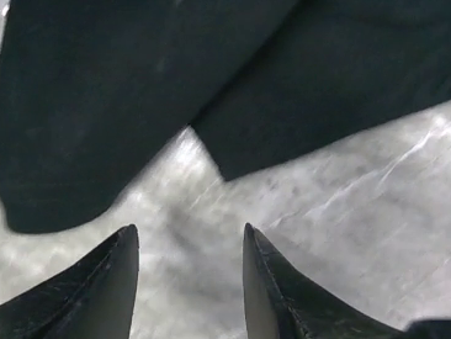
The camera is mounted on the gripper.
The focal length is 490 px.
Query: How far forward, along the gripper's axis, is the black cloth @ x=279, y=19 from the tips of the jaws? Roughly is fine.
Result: roughly 5 centimeters
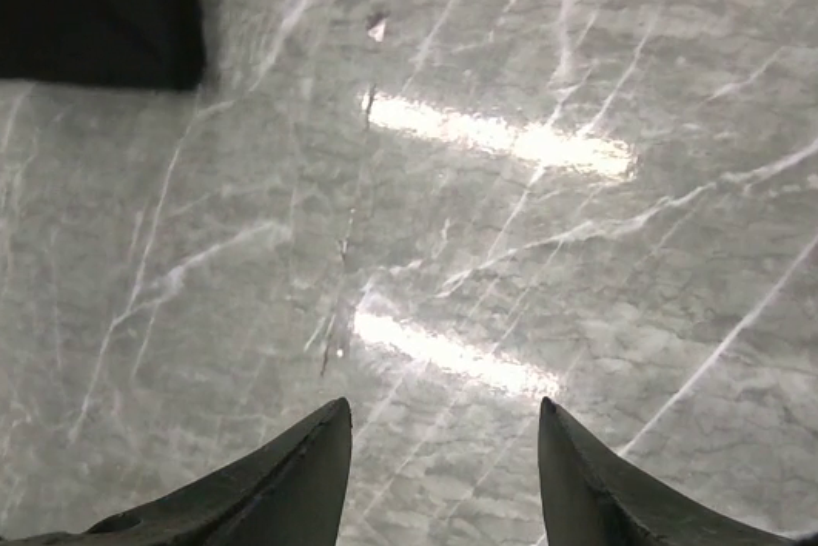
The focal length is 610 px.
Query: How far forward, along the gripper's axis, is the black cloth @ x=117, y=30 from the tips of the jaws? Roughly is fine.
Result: roughly 25 centimeters
